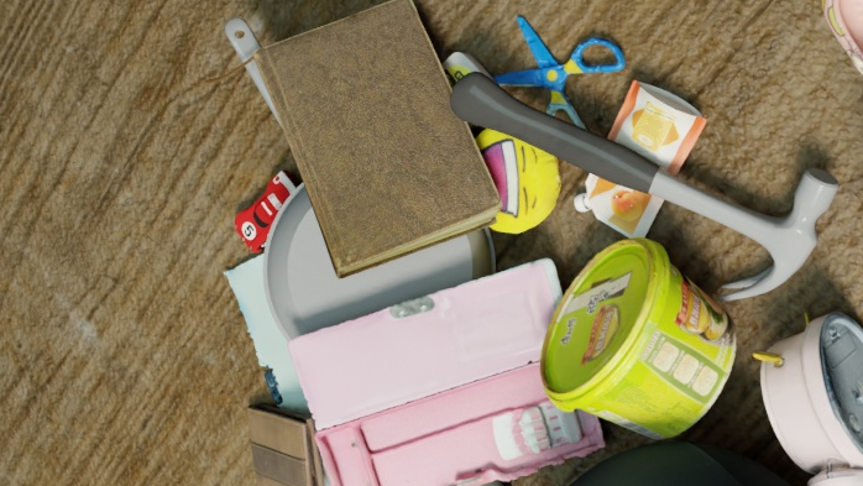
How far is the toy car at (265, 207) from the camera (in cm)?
107.8
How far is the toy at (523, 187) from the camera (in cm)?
96.6
